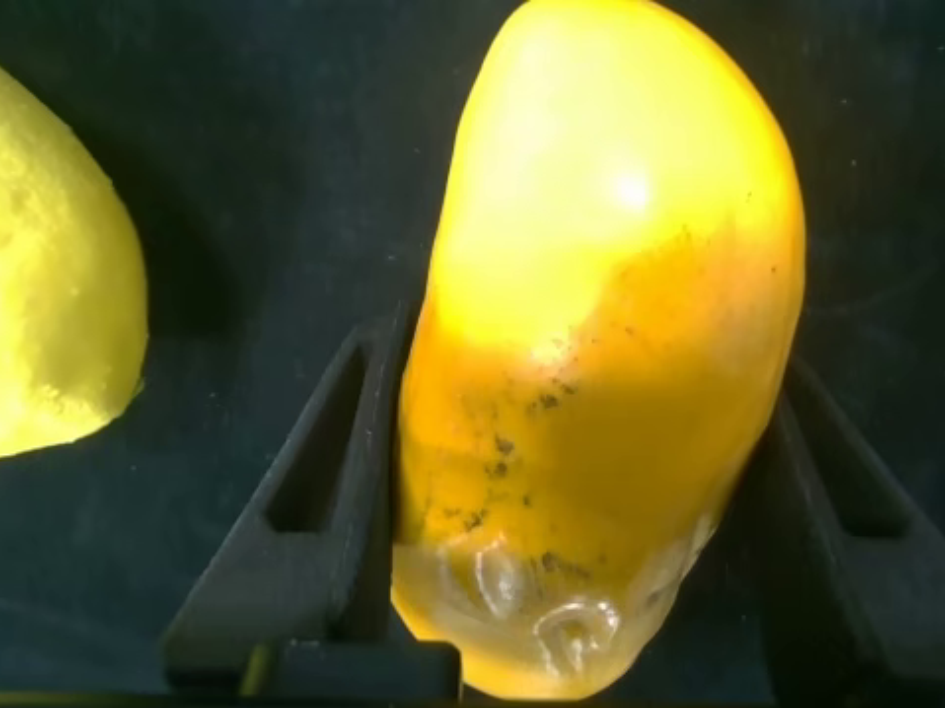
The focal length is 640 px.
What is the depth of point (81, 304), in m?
0.088
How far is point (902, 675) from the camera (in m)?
0.071
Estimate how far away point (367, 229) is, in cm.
12.1
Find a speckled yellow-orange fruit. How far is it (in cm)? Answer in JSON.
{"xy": [596, 338], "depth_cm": 8.5}
